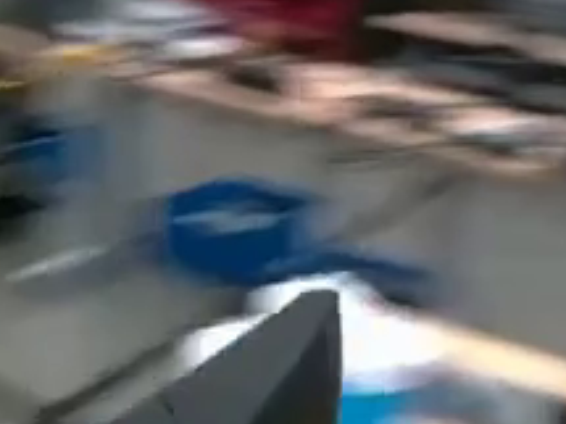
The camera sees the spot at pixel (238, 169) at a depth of 12.6 ft.
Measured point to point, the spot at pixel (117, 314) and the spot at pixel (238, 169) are 4.0 ft apart.
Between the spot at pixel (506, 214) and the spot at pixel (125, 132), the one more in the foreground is the spot at pixel (125, 132).
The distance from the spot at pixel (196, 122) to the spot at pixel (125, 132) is 4.6 ft.
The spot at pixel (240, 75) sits 7.9 ft from the camera.
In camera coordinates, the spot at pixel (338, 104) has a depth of 7.6 ft.
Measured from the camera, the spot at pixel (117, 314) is 9.1 ft away.
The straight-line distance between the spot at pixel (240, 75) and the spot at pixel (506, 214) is 6.6 ft.
